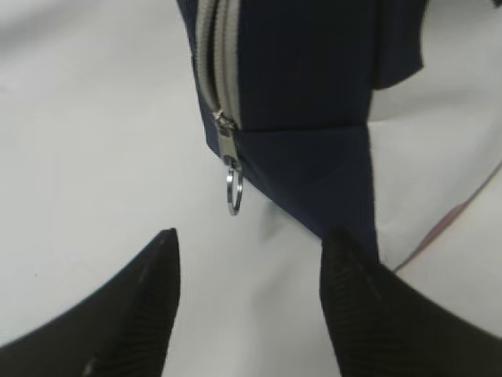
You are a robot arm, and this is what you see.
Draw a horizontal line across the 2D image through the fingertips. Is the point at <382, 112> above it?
yes
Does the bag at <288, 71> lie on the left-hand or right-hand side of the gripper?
right
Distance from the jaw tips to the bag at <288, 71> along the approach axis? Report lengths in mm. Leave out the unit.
31
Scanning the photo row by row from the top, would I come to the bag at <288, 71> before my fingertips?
yes
